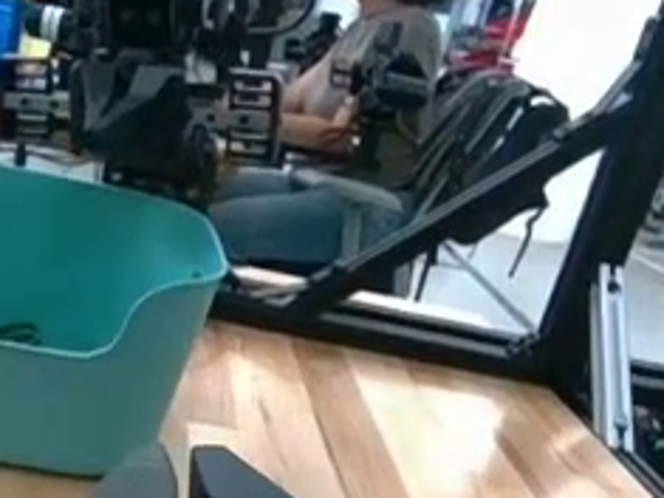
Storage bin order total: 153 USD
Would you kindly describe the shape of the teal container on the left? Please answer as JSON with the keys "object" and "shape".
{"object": "teal container", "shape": "open-topped bin with rounded corners and a dipped rim"}

What's the distance between the table at 396,468 and pixel 182,69? Use mm. A rough figure will do.
284mm.

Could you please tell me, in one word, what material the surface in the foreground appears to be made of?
Wood

i need the depth for pixel 439,485
Use mm. A rough figure will do.
580mm.

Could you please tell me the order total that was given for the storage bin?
153 USD

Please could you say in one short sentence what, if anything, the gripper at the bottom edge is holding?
The gripper doesn't appear to be holding anything.

